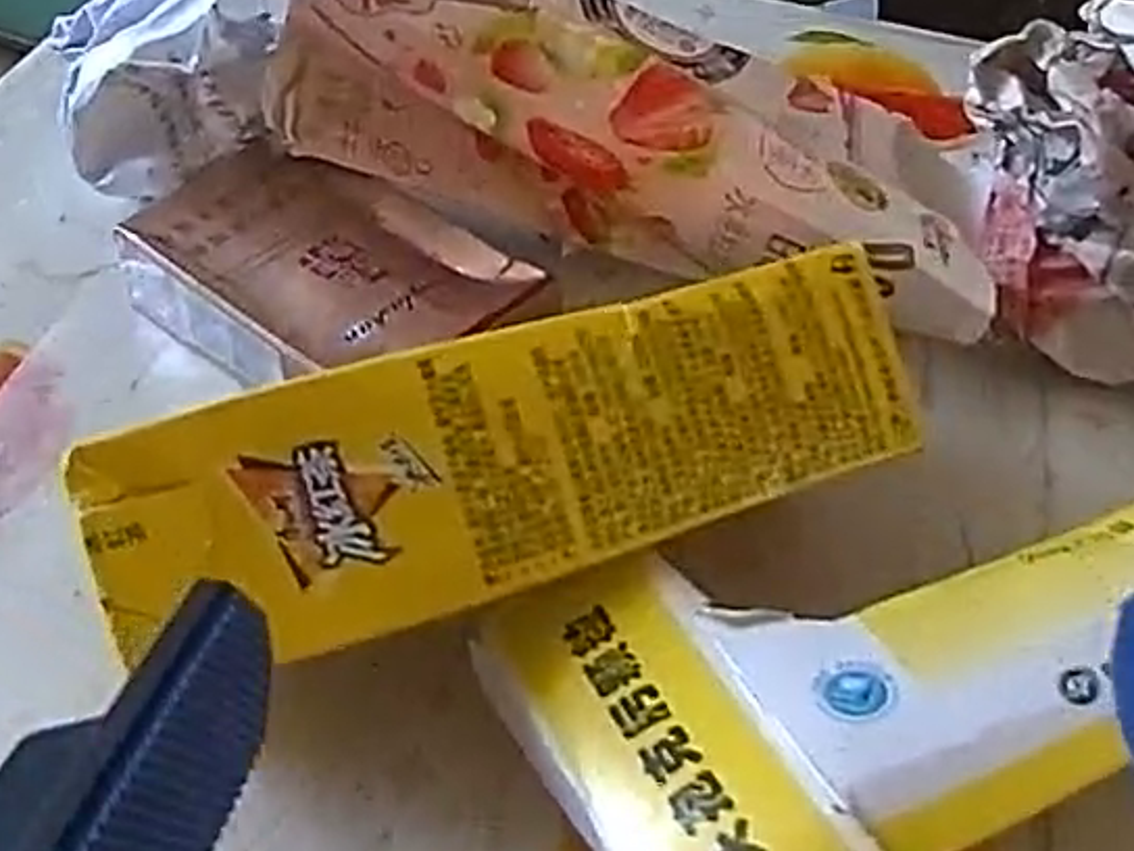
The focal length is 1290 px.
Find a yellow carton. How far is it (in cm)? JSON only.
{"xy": [397, 493], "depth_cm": 17.3}
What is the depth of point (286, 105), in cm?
28.0
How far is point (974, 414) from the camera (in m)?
0.277
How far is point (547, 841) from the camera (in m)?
0.187
